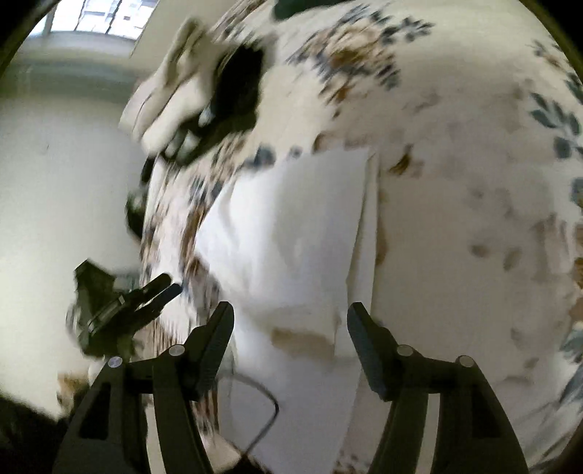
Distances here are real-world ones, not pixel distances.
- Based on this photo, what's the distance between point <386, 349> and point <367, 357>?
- 1.0 centimeters
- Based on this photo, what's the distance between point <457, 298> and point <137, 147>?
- 215.5 centimeters
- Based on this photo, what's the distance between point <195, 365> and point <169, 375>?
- 1.1 centimeters
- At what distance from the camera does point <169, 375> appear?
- 6.0 centimeters
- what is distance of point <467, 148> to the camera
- 12.6 centimeters
